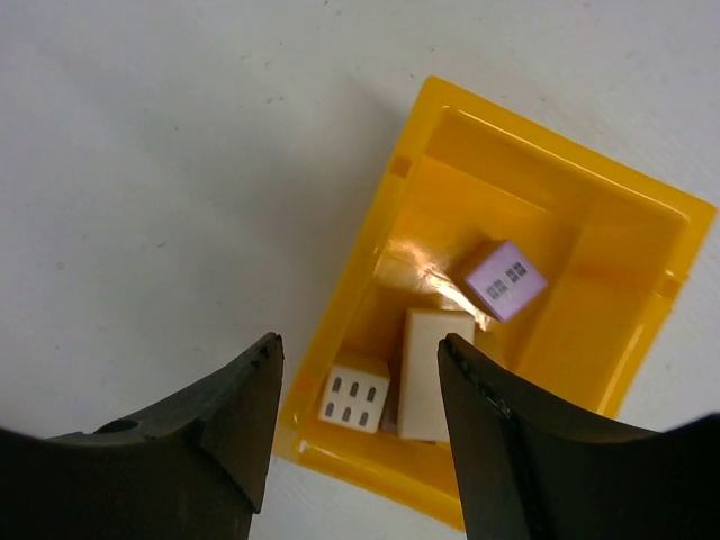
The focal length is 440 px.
**Question:** Camera directions only: what left/right, up/down and forward/back move takes the yellow bin @ (476, 173) to the purple cube @ (506, 280)? Answer in cm.
**Answer:** right by 1.0, then down by 5.4, then back by 1.6

**Question:** Is the purple cube @ (506, 280) narrower than a width of 6 cm? Return a boolean.
**Answer:** true

